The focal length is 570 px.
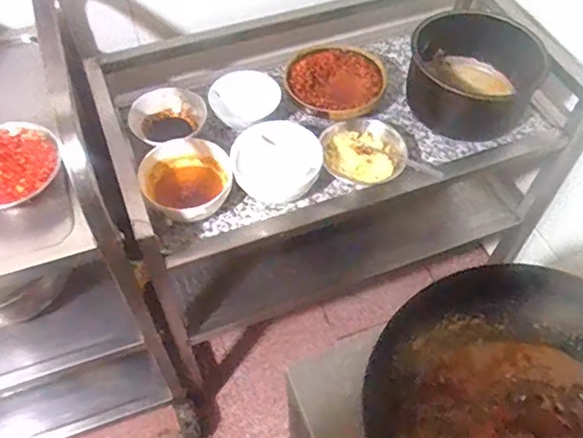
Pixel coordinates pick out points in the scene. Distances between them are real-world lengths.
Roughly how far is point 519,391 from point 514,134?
0.517 meters

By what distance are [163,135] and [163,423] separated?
0.685 m

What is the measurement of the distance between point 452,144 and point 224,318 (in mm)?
529

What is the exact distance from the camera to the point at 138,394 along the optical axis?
1.224m

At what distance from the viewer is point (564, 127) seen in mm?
1068

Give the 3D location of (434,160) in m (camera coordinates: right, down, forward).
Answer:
(0.250, -0.103, 1.001)

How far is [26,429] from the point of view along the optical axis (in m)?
1.192

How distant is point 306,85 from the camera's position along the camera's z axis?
1.054 m

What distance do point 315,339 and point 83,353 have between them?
67.4cm

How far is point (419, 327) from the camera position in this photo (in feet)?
2.324

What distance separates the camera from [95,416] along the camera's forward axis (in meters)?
1.230

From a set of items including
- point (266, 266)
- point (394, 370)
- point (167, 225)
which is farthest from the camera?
point (266, 266)

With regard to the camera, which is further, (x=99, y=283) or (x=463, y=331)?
(x=99, y=283)

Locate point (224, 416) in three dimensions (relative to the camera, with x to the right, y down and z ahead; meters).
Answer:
(-0.161, 0.475, 1.376)

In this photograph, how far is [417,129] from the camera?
3.421 ft

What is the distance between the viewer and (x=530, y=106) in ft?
3.344

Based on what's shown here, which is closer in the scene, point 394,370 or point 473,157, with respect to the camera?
point 394,370

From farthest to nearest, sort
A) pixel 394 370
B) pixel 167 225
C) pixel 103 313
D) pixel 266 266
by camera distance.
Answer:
1. pixel 266 266
2. pixel 103 313
3. pixel 167 225
4. pixel 394 370

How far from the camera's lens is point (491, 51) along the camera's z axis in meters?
1.108

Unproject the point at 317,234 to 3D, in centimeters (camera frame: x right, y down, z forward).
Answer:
(5.1, 3.1, 112.7)

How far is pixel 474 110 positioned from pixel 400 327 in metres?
0.491
